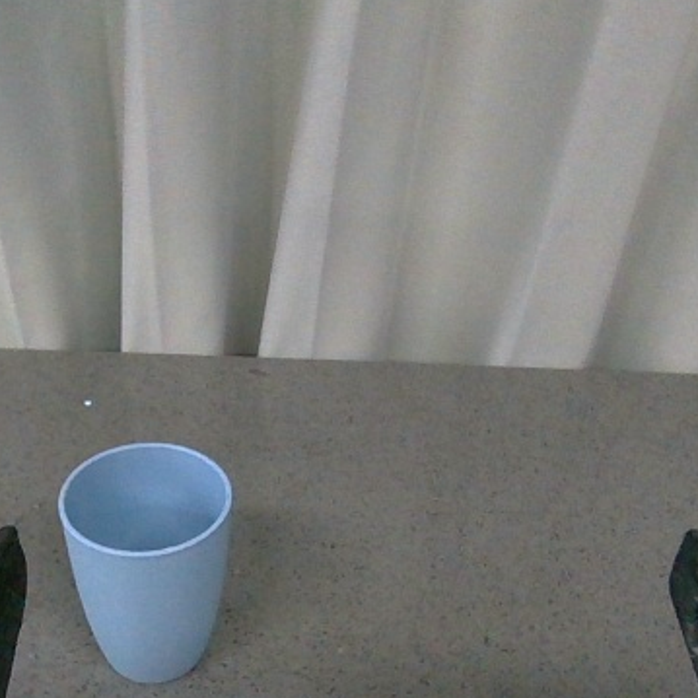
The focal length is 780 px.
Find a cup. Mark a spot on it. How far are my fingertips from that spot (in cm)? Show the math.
Where the fingertips would meet: pixel (337, 557), depth ≈ 10.2 cm
Cup: pixel (148, 568), depth ≈ 32.6 cm
Forward = object depth - fingertip depth = 32.6 - 10.2 = 22.4 cm
Right of the fingertips ≈ -6.0 cm
Down from the fingertips ≈ 5.2 cm
Distance = √(forward² + right² + down²) = √(22.4² + (-6.0)² + 5.2²) = 23.8 cm
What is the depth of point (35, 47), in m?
0.55
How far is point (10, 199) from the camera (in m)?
0.58
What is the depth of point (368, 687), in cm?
39.2
